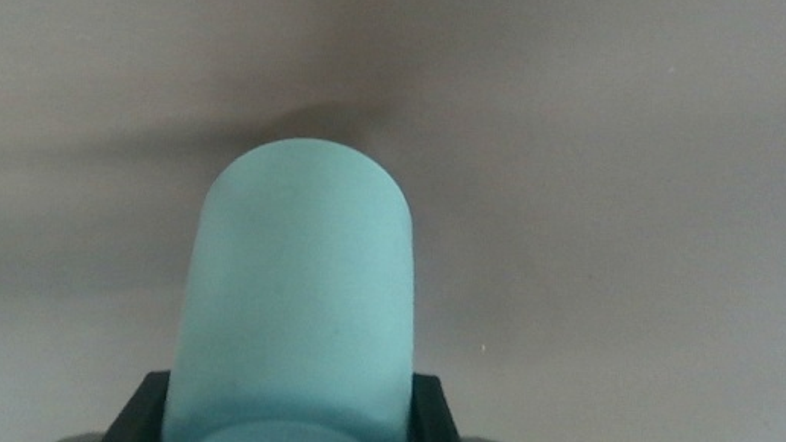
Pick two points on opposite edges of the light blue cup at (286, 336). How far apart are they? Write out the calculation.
True span ≈ 5.6 cm
Opposite edges: (182, 331), (411, 342)
Apparent span = √((411 - 182)² + (342 - 331)²) = 229 px
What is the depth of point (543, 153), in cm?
22.2
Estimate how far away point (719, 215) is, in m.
0.237
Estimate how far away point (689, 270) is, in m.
0.253
